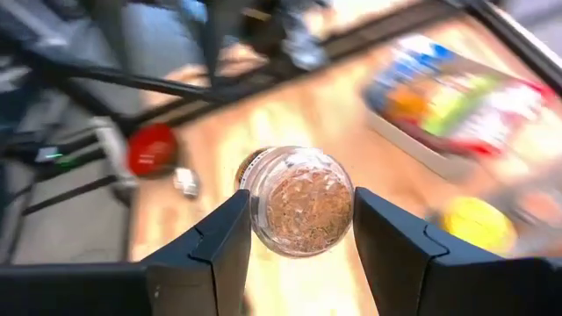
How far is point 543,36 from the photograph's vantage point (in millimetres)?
449

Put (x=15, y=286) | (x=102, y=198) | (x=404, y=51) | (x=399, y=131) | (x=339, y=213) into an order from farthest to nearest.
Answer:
(x=102, y=198) → (x=399, y=131) → (x=404, y=51) → (x=339, y=213) → (x=15, y=286)

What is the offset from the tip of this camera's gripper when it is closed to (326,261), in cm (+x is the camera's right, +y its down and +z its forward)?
(5.5, 12.8, 29.1)

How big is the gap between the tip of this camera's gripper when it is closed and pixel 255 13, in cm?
16.9

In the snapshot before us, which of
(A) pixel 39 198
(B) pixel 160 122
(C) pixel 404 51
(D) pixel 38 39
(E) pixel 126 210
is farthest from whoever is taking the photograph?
(A) pixel 39 198

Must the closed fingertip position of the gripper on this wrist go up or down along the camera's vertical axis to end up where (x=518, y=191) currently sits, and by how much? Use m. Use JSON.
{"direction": "down", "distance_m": 0.025}

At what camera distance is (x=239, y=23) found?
0.662 ft

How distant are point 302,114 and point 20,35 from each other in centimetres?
45.2

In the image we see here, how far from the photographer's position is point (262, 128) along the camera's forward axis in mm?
556

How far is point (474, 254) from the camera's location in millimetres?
60

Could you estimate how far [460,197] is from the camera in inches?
15.15

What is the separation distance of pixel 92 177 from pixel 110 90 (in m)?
1.65

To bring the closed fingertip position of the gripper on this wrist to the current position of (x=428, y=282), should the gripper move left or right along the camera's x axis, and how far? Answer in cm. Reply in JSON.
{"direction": "right", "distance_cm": 2.1}

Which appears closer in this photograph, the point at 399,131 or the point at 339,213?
the point at 339,213

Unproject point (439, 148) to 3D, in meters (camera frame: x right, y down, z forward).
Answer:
(0.203, -0.009, 0.361)

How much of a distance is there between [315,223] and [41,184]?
263.7 cm

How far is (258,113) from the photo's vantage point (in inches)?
22.76

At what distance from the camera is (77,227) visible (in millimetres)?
1737

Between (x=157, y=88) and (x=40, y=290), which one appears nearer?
(x=40, y=290)

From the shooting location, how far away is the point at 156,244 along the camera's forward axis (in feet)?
1.64

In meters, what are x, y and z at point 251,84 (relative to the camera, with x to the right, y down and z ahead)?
(-0.059, -0.150, 0.602)

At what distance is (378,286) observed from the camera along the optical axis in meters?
0.08

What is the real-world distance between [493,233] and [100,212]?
6.489ft

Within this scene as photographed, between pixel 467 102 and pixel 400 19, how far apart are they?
0.968ft

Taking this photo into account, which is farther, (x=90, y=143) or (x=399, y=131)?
(x=90, y=143)

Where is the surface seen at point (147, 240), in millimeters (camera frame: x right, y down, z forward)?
(-236, 151, 512)

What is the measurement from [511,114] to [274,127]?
13.93 inches
